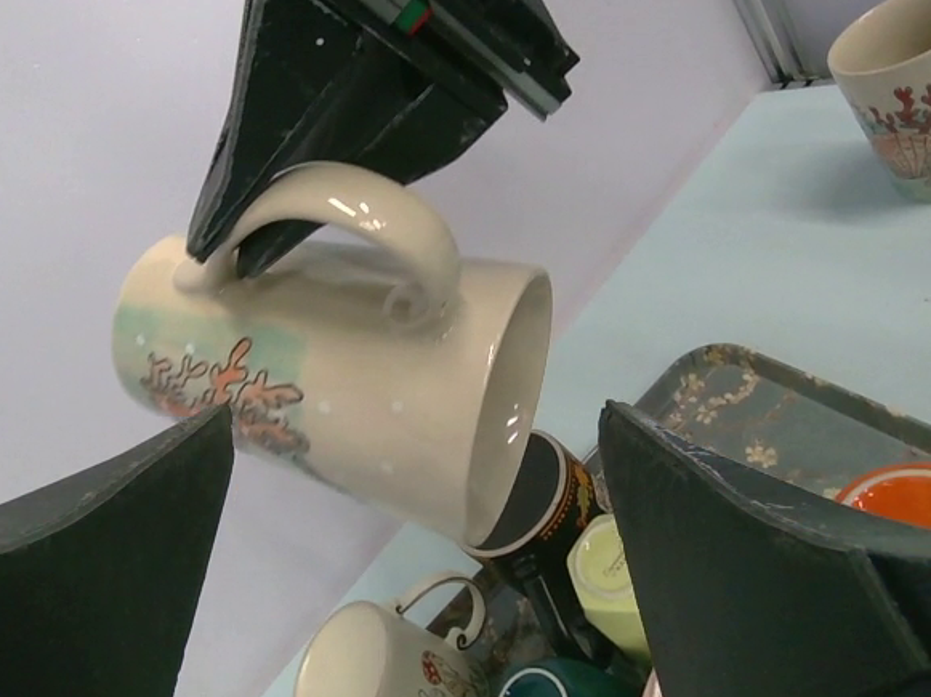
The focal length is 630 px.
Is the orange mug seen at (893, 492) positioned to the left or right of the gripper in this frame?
Right.
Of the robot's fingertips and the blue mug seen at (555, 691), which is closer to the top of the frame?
The robot's fingertips are closer to the top edge than the blue mug seen at (555, 691).
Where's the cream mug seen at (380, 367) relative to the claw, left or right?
Left.
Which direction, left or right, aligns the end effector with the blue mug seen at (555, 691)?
Right.
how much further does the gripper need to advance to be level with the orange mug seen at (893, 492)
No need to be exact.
2 inches.
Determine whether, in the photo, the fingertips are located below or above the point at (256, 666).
The fingertips appear above the point at (256, 666) in the photo.
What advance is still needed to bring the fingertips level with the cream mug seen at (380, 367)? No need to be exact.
1 inch.
